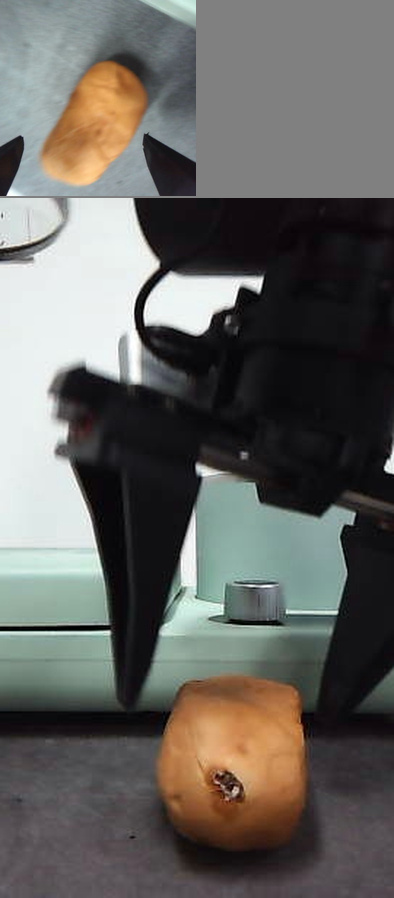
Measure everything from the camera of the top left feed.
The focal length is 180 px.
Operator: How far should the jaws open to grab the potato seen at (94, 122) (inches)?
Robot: 1.9 in.
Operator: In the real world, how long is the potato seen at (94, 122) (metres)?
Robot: 0.087 m.
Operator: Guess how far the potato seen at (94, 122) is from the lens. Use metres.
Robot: 0.117 m.
